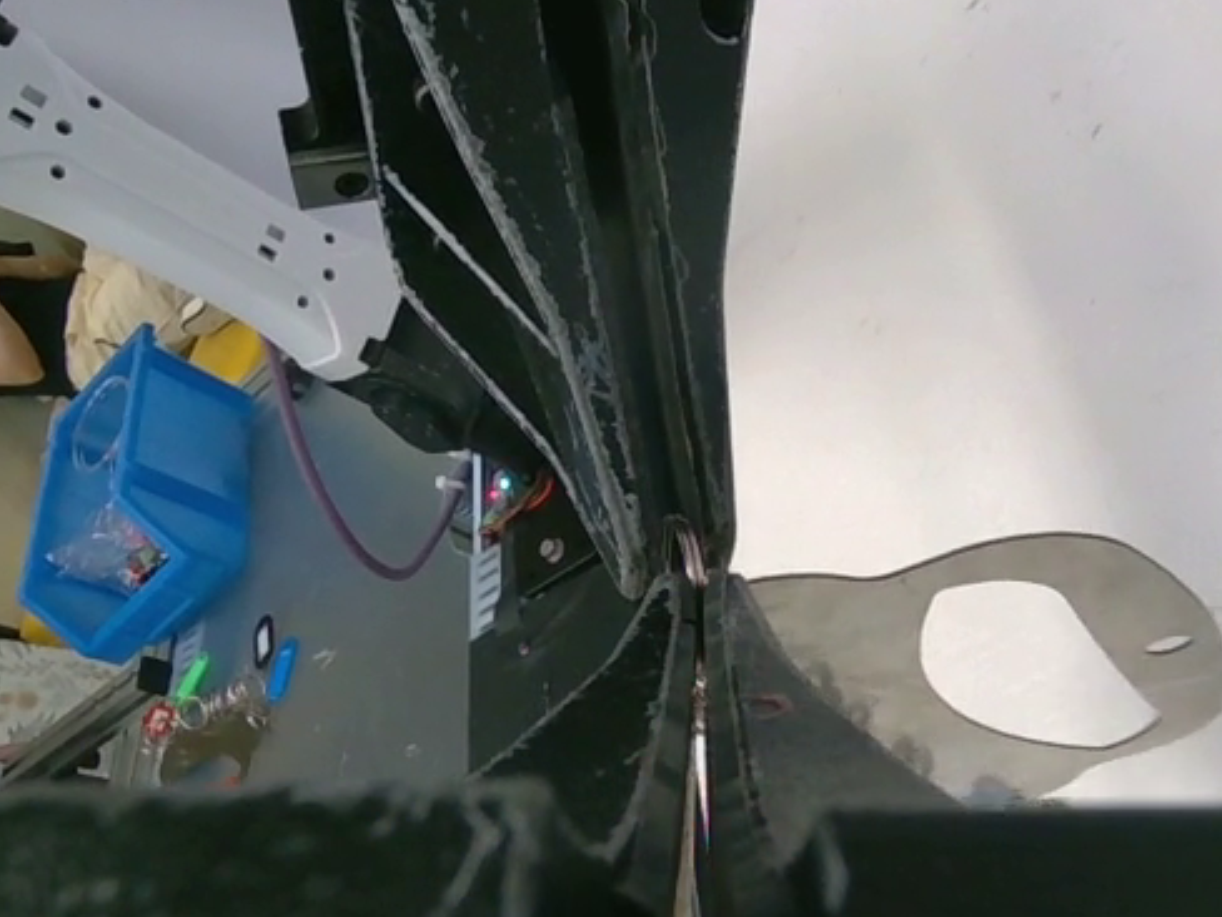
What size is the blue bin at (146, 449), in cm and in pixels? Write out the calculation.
Real size ~ 24.8 cm
Opposite edges: (56, 633), (224, 384)
Size in pixels = sqrt((224 - 56)**2 + (633 - 384)**2) = 300 px
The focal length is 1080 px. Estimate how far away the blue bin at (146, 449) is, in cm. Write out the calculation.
Distance from the camera = focal length * real size / size in pixels = 1080 * 24.8 / 300 = 89.3 cm
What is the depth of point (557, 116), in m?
0.145
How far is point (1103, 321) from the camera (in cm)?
44.1
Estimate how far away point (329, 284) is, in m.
0.543
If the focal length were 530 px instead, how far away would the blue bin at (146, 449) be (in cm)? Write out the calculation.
Distance from the camera = focal length * real size / size in pixels = 530 * 24.8 / 300 = 43.8 cm
